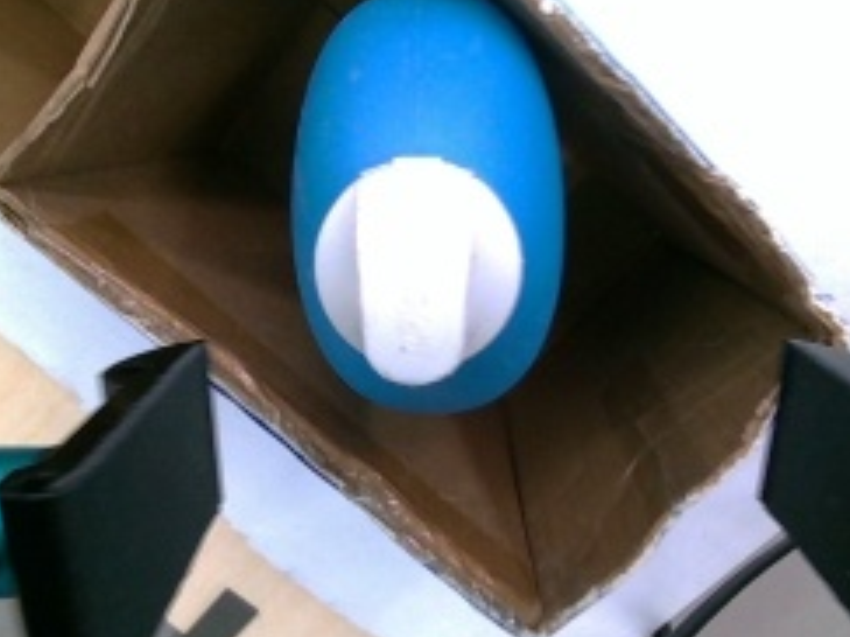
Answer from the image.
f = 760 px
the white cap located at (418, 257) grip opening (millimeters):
32
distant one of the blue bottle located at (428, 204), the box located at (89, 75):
box
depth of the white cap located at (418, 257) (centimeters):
10.8
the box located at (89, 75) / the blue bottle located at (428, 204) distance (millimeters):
78
